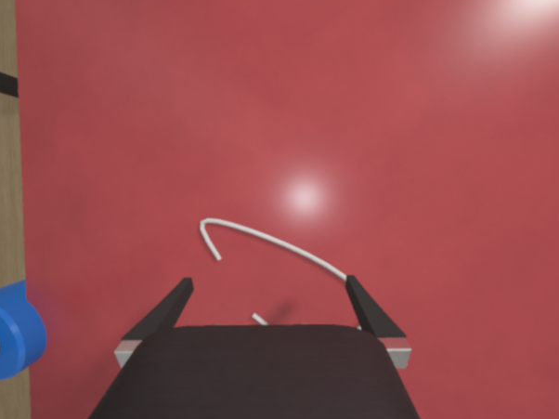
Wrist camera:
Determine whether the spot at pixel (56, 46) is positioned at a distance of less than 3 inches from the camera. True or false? False
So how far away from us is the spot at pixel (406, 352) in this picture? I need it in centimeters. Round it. Roughly 9 centimeters from the viewpoint.
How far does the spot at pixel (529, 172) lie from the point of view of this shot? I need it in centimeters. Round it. It's 14 centimeters away.
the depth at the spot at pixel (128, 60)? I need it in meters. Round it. Somewhere near 0.17 meters.
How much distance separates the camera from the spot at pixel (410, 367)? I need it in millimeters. The camera is 171 millimeters from the spot at pixel (410, 367).
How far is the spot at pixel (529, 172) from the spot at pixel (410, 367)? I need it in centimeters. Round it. Roughly 17 centimeters in a straight line.
